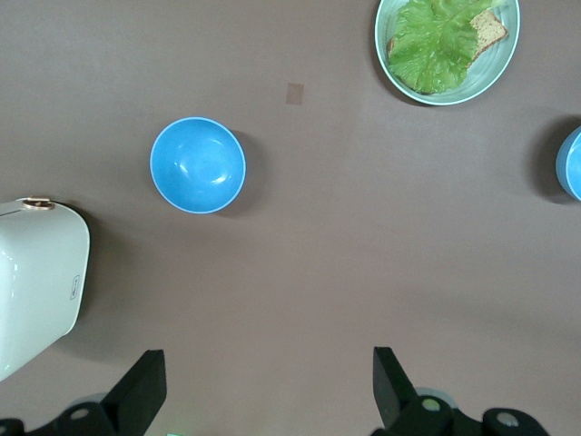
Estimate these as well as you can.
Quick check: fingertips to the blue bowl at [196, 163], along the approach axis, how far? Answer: 0.388 meters
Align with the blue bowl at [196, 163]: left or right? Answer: left
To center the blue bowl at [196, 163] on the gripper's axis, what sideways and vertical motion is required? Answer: 0.139 meters left / 0.119 meters up
